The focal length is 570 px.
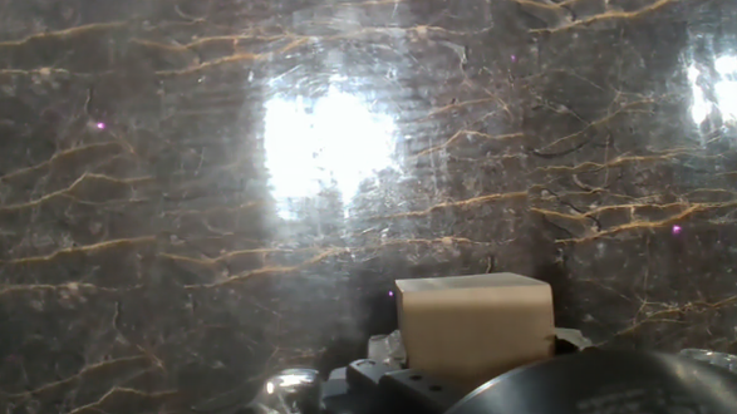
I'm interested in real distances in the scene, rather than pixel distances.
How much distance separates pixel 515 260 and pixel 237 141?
0.209 meters

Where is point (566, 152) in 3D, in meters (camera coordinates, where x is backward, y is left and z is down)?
(-0.398, -0.139, -0.038)

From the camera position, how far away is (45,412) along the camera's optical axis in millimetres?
388

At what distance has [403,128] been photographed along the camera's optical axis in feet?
1.297

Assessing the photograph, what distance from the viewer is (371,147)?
395mm

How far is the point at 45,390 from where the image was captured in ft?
1.273

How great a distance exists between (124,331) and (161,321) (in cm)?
2.5

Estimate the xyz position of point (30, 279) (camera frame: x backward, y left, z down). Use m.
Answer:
(-0.388, 0.229, 0.049)

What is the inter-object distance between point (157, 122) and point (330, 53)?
0.418 feet

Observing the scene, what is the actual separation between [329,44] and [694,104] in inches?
10.20

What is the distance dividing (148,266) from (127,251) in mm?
18

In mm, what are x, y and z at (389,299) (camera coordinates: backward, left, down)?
(-394, -15, 64)

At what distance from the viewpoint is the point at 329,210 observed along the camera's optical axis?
1.293 feet

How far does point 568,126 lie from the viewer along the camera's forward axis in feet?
1.306

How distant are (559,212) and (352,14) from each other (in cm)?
19.9

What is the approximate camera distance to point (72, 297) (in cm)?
38.9

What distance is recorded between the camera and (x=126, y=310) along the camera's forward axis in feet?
1.280

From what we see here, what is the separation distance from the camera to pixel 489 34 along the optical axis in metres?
0.397
